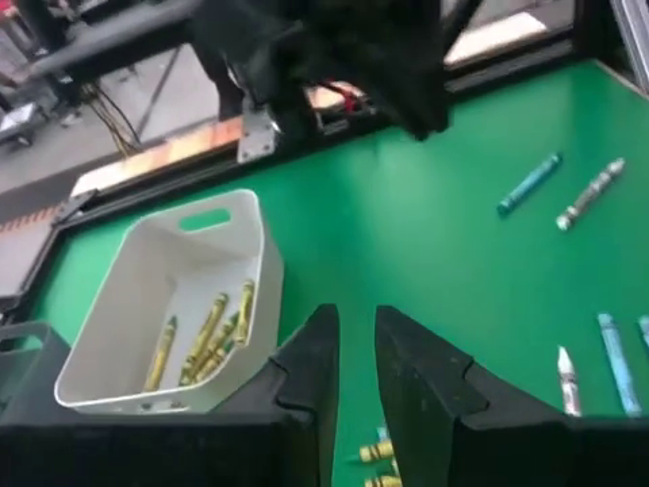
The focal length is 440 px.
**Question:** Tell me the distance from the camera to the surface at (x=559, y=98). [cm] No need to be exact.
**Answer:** The camera depth at the surface at (x=559, y=98) is 48 cm.

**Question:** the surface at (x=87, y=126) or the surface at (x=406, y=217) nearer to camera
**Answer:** The surface at (x=87, y=126) and the surface at (x=406, y=217) differ in depth, and the closer of them is the surface at (x=406, y=217).

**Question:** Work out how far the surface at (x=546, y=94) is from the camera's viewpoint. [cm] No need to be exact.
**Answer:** The camera is separated from the surface at (x=546, y=94) by 49 cm.

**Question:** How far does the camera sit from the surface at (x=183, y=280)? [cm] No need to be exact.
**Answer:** The surface at (x=183, y=280) is at a depth of 45 cm.

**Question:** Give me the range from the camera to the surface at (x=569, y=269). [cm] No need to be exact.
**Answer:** The camera depth at the surface at (x=569, y=269) is 33 cm.

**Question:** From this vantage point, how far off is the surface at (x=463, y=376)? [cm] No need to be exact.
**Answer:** The photo places the surface at (x=463, y=376) at a depth of 7 cm.

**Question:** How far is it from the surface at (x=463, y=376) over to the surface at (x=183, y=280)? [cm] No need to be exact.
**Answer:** The 3D distance between the surface at (x=463, y=376) and the surface at (x=183, y=280) comes to 42 cm.

